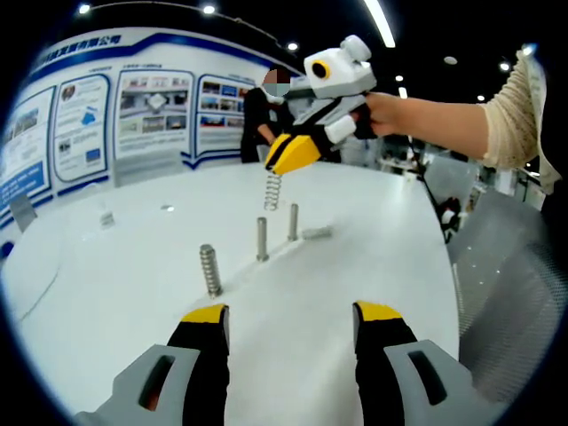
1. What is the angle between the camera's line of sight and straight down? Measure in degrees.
69
